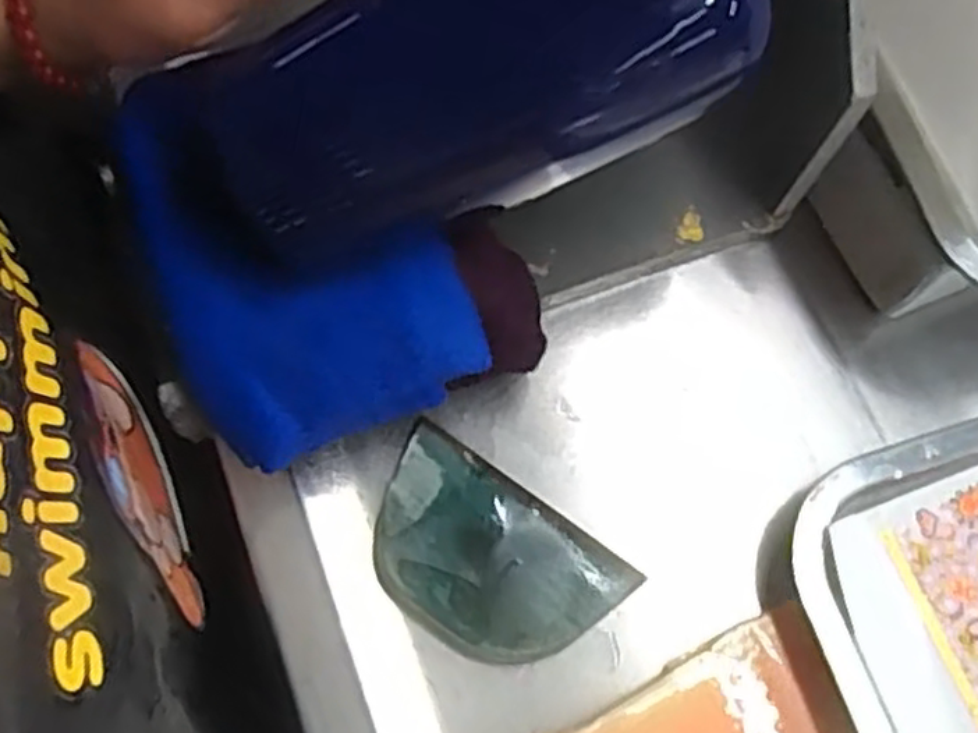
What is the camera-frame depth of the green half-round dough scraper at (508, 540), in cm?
33.3
